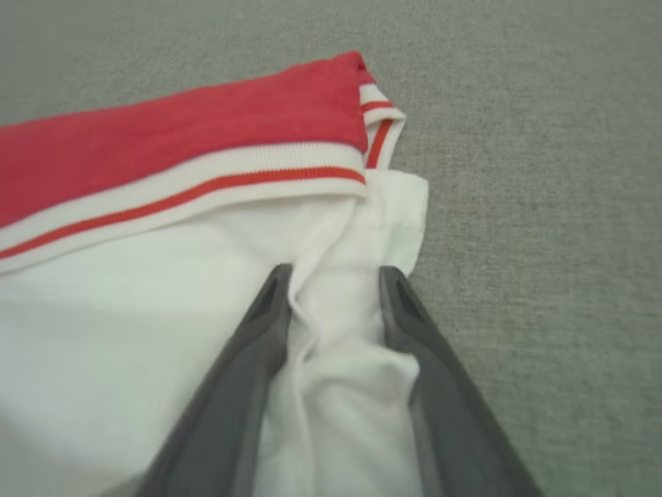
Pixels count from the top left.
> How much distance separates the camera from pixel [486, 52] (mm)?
153 millimetres
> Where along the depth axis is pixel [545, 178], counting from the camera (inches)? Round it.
4 inches
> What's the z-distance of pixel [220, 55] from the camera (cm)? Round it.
17 centimetres
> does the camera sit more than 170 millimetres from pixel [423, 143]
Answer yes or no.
no
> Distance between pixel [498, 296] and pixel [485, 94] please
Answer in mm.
87 millimetres
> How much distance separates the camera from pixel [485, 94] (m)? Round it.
0.14 metres
